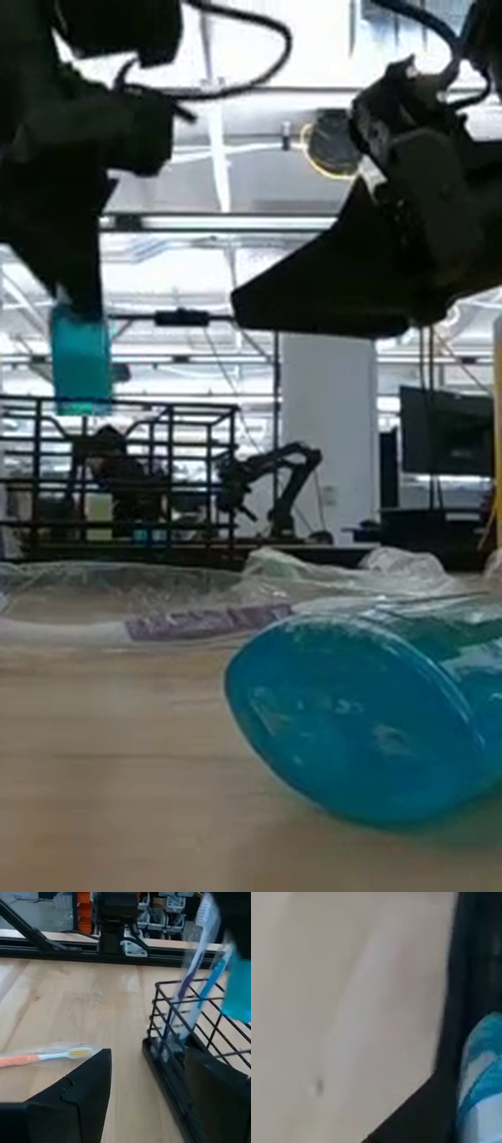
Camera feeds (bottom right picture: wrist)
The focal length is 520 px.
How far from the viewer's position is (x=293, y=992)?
281 mm

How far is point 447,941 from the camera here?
260mm

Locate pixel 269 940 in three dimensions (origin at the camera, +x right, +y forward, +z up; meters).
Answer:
(-0.055, 0.283, 0.041)

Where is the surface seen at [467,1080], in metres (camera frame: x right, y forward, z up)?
(0.019, 0.103, -0.013)

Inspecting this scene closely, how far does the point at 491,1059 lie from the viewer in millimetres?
106

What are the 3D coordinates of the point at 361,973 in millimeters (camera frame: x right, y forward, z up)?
(-7, 272, 23)

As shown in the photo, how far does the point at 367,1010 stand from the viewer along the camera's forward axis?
10.68 inches

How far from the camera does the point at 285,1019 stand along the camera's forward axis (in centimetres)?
28.2

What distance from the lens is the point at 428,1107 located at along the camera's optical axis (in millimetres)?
88

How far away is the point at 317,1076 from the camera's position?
0.914 feet

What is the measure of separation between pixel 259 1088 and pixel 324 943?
84 mm

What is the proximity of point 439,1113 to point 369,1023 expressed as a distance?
0.187m

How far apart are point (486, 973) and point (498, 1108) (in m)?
0.174

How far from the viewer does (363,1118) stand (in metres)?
0.273

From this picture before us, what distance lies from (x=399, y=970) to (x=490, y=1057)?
16.3cm

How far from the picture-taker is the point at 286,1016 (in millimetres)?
282
